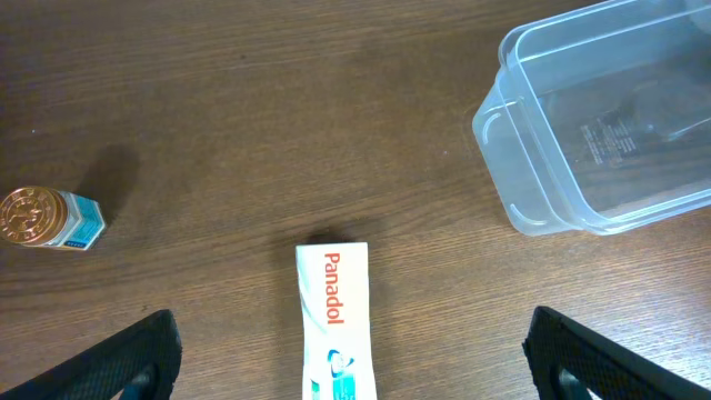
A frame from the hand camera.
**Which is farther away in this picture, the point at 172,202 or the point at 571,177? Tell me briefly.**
Farther: the point at 172,202

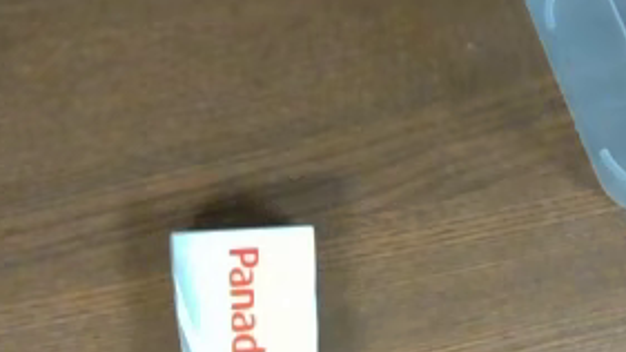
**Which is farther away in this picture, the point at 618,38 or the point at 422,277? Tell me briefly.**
Farther: the point at 422,277

